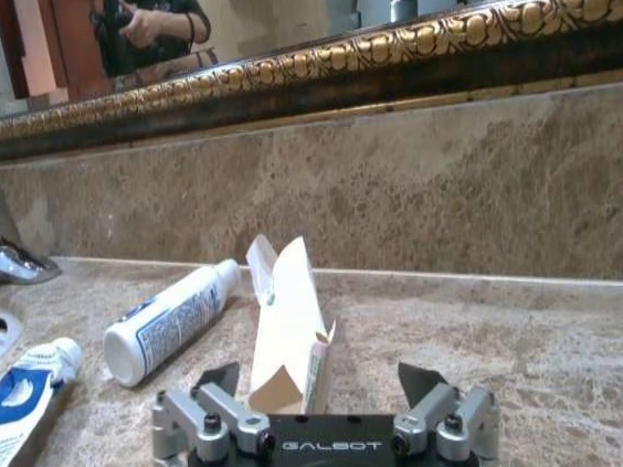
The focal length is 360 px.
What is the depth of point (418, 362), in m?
0.250
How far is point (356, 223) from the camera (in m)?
0.382
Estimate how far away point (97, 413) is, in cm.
25.2
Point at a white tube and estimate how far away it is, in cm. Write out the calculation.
Location: (171, 317)
Opposite edges: (109, 367), (237, 262)
Span in pixels = √((237 − 109)² + (367 − 262)²) = 166 px
Physical span ≈ 13.8 cm
Depth = focal length × physical span ÷ span in pixels = 360 × 13.8 ÷ 166 = 29.9 cm
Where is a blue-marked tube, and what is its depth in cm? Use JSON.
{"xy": [6, 416], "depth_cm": 22.3}
